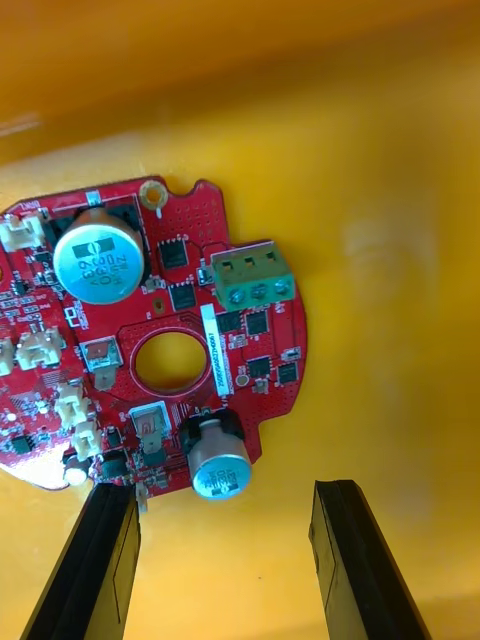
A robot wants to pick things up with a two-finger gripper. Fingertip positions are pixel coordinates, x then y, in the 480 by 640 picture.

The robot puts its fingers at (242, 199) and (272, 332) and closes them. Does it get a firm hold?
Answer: Yes

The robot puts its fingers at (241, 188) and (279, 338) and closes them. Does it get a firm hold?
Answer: Yes

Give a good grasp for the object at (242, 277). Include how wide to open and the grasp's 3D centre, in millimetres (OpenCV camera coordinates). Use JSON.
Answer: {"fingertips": [[235, 207], [260, 330]], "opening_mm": 32, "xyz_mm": [4, -9, 94]}

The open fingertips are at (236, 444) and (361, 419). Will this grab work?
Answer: No

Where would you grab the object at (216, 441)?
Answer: [[142, 459], [278, 432]]

